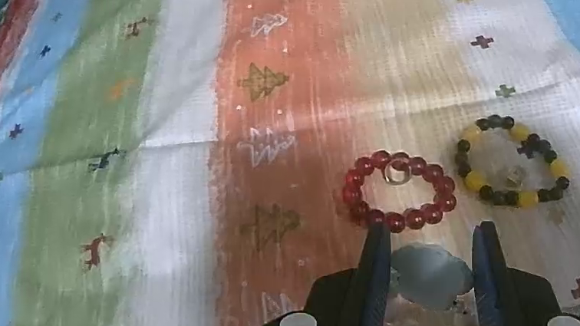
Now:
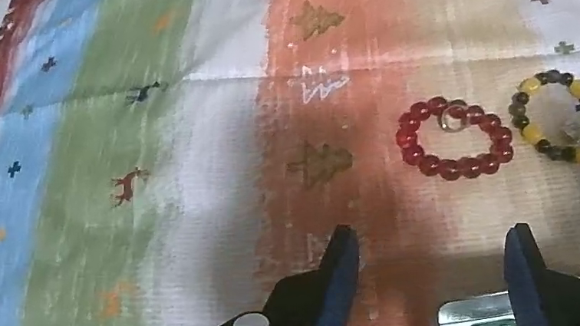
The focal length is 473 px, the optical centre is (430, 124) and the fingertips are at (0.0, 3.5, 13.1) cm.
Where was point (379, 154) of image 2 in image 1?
[326, 212]
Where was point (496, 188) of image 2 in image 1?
[441, 237]
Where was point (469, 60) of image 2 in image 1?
[411, 111]
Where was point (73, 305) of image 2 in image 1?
out of view
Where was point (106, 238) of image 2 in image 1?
[78, 303]
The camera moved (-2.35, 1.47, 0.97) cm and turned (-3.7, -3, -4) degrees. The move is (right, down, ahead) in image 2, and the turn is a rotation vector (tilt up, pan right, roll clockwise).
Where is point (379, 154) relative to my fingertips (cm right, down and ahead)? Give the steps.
Same point in image 1: (326, 212)
Lens distortion: too large to triangulate
Depth: about 30.0 cm
Right of the camera = (x - centre x) * depth / focal length = (379 - 430) * 30.0 / 473 = -3.2 cm
Down from the camera = (y - centre y) * depth / focal length = (154 - 124) * 30.0 / 473 = 1.9 cm
From the fingertips = (right, down, depth) - fingertips = (-3.2, 1.9, 30.0) - (0.0, 3.5, 13.1) = (-3.2, -1.6, 16.9) cm
Between the fingers? no
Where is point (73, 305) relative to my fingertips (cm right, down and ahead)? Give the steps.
Same point in image 1: out of view, so can't triangulate
Depth: about 22.2 cm
Right of the camera: about -22.9 cm
Down from the camera: about 11.6 cm
From the fingertips = (right, down, depth) - fingertips = (-22.9, 11.6, 22.2) - (0.0, 3.5, 13.1) = (-22.9, 8.1, 9.1) cm
Between the fingers? no
